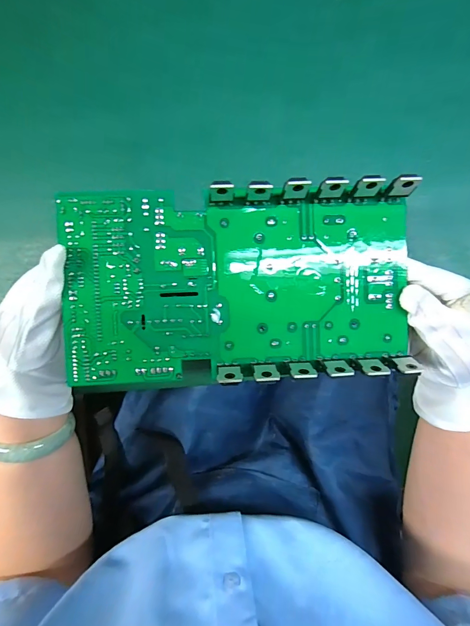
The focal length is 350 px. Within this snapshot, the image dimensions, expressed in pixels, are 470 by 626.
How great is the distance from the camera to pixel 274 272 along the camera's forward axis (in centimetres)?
23.7

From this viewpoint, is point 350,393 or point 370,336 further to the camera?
point 350,393

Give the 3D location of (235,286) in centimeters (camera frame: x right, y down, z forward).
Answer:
(0.0, -1.8, 23.5)

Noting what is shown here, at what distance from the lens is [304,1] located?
0.312 metres

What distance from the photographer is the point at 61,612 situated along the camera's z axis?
23.6cm

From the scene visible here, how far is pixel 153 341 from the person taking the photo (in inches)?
9.18

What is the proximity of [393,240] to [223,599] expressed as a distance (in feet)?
0.913

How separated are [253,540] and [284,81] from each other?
40.0 cm

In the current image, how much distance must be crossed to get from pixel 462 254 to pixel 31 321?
0.349m

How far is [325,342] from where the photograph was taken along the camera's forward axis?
0.791ft

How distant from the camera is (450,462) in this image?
306 millimetres

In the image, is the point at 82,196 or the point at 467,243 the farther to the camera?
the point at 467,243

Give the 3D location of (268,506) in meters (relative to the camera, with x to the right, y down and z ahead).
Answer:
(0.035, 0.204, 0.368)

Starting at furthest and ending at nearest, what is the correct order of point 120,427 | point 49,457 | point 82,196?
point 120,427 → point 49,457 → point 82,196

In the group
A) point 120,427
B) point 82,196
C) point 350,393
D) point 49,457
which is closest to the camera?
point 82,196

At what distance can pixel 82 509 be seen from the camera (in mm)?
328

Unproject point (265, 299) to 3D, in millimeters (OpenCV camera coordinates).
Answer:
(21, -9, 238)

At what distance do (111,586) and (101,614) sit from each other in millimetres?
20

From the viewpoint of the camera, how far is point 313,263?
23.9 cm

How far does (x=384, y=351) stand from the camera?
0.242 meters

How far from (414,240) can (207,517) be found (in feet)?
0.992

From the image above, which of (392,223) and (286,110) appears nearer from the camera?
(392,223)

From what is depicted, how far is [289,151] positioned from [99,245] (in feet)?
0.601
